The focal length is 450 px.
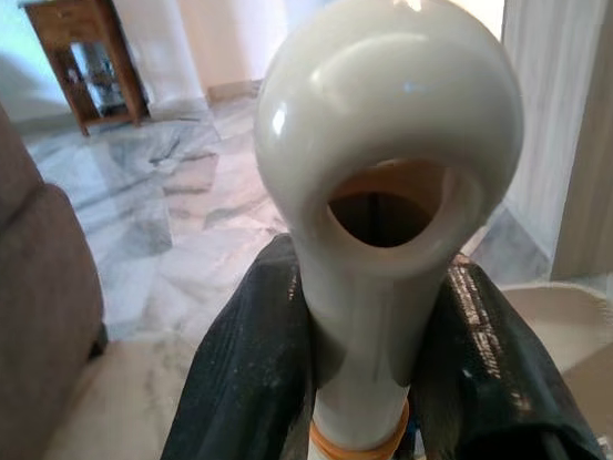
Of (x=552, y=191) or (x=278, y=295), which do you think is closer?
(x=278, y=295)

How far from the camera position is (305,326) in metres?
0.069

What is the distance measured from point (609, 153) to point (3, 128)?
117.9 cm

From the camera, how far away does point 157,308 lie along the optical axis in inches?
49.21

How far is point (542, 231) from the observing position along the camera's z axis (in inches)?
43.07

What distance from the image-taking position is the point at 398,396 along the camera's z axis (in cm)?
8.6

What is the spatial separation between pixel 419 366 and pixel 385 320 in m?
0.019

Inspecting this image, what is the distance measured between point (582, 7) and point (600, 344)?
71.0 cm

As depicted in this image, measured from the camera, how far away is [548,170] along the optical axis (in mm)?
1016

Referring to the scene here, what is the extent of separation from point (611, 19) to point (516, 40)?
13.25 inches

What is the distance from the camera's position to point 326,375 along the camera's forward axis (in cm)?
7.8

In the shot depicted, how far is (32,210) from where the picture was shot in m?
0.884

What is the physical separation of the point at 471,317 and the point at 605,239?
1166mm

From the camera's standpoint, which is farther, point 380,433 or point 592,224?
point 592,224

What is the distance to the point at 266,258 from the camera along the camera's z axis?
0.083m

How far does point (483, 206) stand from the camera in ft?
0.210

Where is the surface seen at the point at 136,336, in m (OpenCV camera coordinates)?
(-0.428, 0.269, 1.175)

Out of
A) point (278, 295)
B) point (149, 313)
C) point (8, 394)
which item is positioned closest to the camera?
point (278, 295)

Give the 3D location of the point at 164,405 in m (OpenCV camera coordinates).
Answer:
(-0.300, 0.371, 0.985)

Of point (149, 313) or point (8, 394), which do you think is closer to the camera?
point (8, 394)

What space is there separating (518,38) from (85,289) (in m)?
1.152

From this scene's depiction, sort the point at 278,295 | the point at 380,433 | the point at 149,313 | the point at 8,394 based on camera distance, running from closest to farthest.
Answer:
the point at 278,295
the point at 380,433
the point at 8,394
the point at 149,313

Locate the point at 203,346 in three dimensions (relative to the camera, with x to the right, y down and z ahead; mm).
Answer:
(-17, 19, 75)
